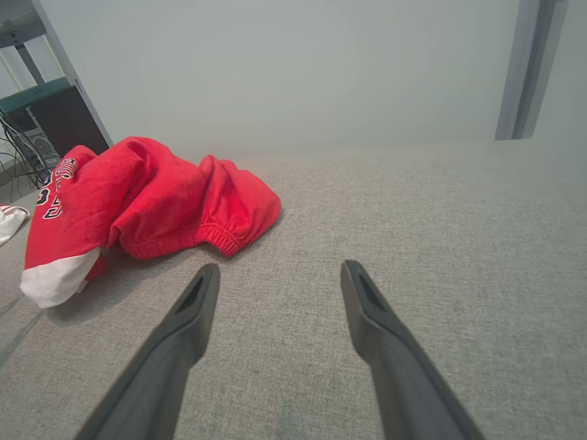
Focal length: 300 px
[request] What distance is the spot at pixel (24,93) from the camera at?
[reply] 42.2 in.
[request] how far is it the garment at (141,201) to the spot at pixel (446,131)
[reply] 24.7 in.
[request] camera distance: the garment at (141,201) less than the spot at pixel (264,317)? True or false?
[reply] False.
[request] How far does the spot at pixel (560,278) lie from the point of view of this shot?
[reply] 7.2 in.
[request] What is the Euclidean distance between the spot at pixel (149,162) and the spot at pixel (264,317)?
[reply] 6.2 in.
